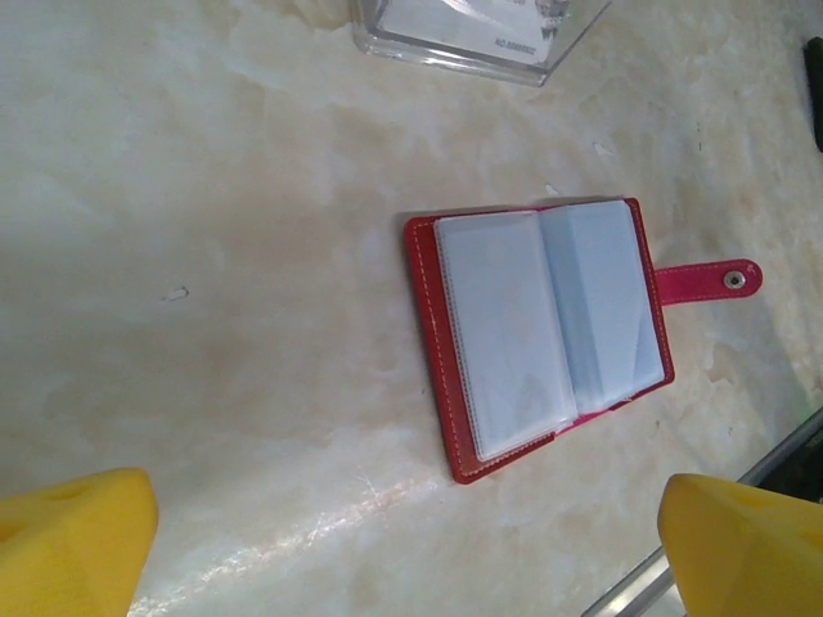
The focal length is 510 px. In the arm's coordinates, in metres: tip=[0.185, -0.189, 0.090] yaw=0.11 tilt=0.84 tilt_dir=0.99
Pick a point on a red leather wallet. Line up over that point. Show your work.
Red leather wallet: pixel (481, 295)
Spot straight below the gripper: (261, 454)
Error right in the image ≈ 0.082 m
Error up in the image ≈ 0.057 m
Image right, in the arm's axes = (cos(yaw), sin(yaw)) = (cos(0.11), sin(0.11)) = (0.994, 0.110)
Image up, in the arm's axes = (-sin(yaw), cos(yaw)) = (-0.110, 0.994)
Move = error right · image right + error up · image up = 0.082 · (0.994, 0.110) + 0.057 · (-0.110, 0.994) = (0.075, 0.066) m
Target = tip + move = (0.185, -0.189) + (0.075, 0.066) = (0.260, -0.123) m
Distance to move = √(0.075² + 0.066²) = 0.100 m
Lined up before the move (within 0.02 m)? 0.100 ≥ 0.02, so no
